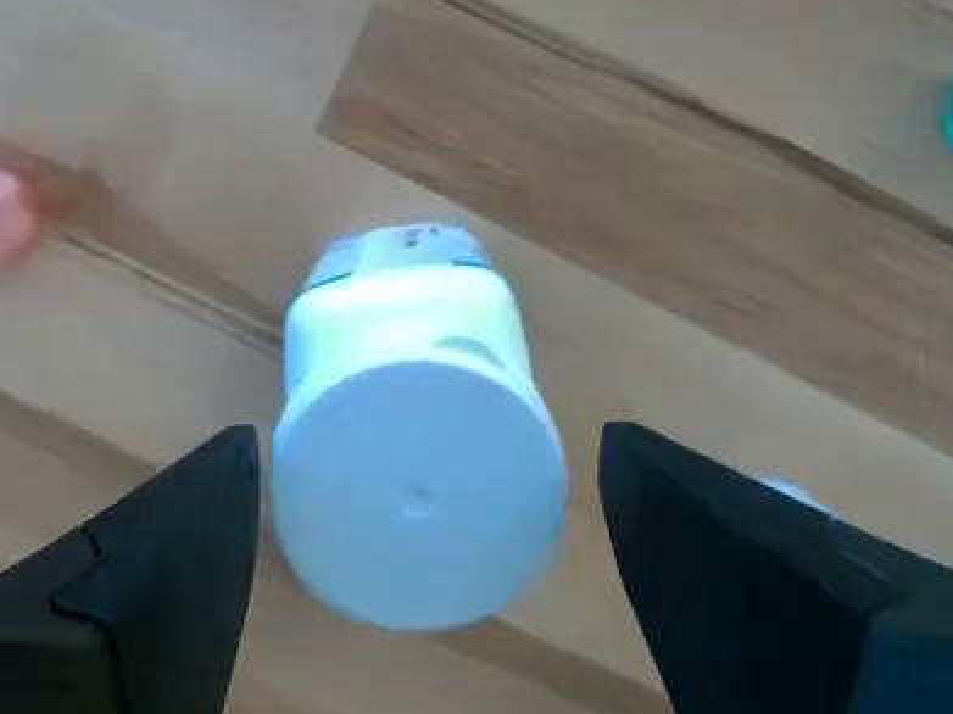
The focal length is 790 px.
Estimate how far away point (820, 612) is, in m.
0.063
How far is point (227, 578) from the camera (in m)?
0.087
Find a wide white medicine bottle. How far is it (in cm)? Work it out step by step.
Location: (422, 466)
Opposite edges: (276, 427), (556, 427)
Apparent span = 556 - 276 = 280 px
Physical span ≈ 3.5 cm
Depth = focal length · physical span / apparent span = 790 · 3.5 / 280 = 9.9 cm
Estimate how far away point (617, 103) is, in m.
0.170
